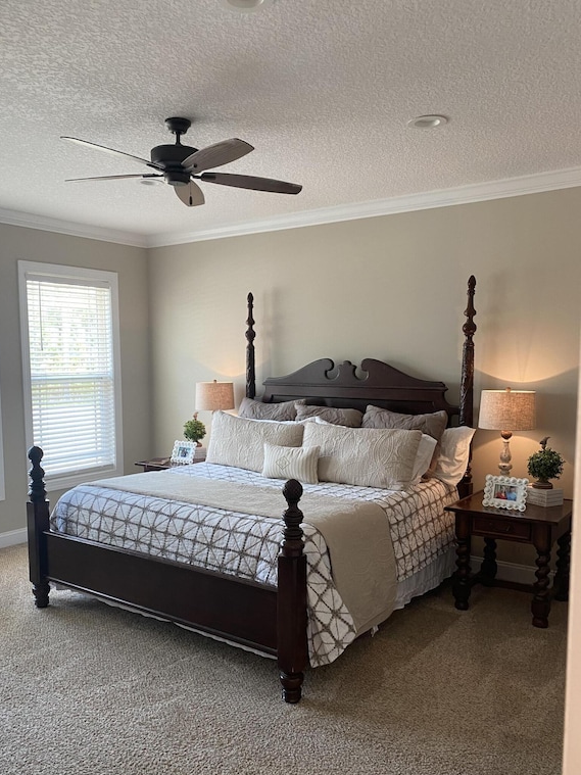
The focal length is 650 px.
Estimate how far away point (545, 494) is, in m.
3.816
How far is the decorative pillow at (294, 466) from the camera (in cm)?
419.5
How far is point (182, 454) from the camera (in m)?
5.391
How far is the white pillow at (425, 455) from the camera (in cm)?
411.3
